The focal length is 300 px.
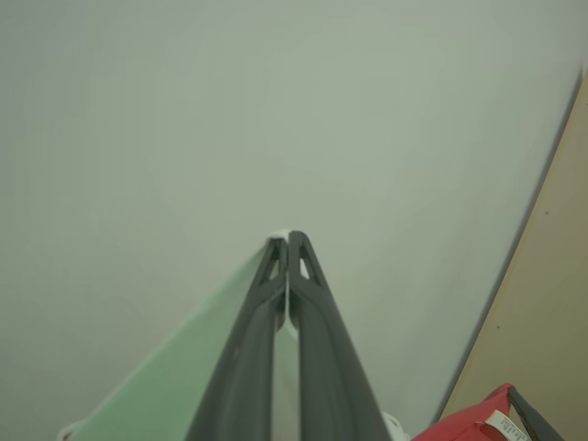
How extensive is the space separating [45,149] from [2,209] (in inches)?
2.78

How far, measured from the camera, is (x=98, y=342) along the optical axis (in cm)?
34.1

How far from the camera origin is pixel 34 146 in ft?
0.891

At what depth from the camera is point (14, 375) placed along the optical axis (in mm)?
292

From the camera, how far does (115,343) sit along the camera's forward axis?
0.352m

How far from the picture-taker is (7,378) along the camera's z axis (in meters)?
0.288

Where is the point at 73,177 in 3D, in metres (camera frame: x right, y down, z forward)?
(-0.226, -0.044, 0.293)

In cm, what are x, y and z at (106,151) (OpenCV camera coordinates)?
(-19.6, -7.3, 30.4)

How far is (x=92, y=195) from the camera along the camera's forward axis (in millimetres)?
305

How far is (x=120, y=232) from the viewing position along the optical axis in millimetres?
327

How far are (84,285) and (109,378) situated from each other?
13.5 centimetres

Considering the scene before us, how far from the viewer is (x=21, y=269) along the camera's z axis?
28.3 centimetres

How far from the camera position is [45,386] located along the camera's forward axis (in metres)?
0.313

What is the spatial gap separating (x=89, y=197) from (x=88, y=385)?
23.7 centimetres

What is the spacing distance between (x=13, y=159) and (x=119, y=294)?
0.579ft

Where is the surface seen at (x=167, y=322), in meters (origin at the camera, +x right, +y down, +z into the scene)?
(-0.169, 0.137, 0.383)

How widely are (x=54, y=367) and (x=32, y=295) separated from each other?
9.4 cm
